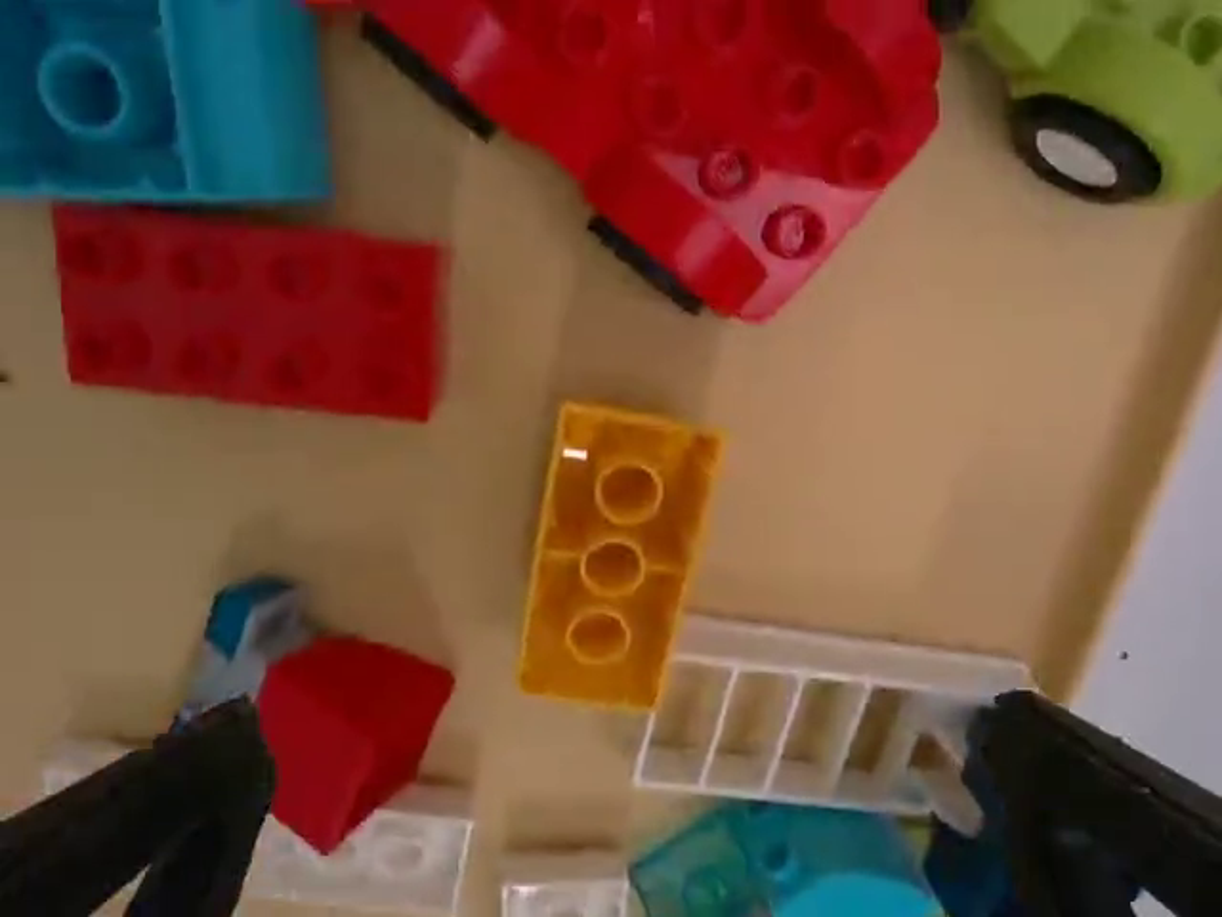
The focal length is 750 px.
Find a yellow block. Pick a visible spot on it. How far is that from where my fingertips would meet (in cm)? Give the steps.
Where the fingertips would meet: at (631, 736), depth ~ 9.5 cm
Yellow block: at (631, 476), depth ~ 15.0 cm
Forward = object depth - fingertip depth = 15.0 - 9.5 = 5.5 cm
Right of the fingertips ~ 0.0 cm
Down from the fingertips ~ -3.2 cm
Total distance = sqrt(forward**2 + right**2 + down**2) = sqrt(5.5**2 + 0.0**2 + (-3.2)**2) = 6.4 cm
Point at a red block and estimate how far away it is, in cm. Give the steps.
Pixel: (210, 306)
Edges: (62, 292), (440, 332)
Span in the image = sqrt((440 - 62)**2 + (332 - 292)**2) = 380 px
Physical span ~ 6.7 cm
Distance = focal length * physical span / span in the image = 750 * 6.7 / 380 = 13.2 cm
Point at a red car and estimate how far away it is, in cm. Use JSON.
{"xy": [728, 132], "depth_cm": 12.4}
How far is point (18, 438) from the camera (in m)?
0.16
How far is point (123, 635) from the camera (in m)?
0.18
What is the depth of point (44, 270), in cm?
14.9
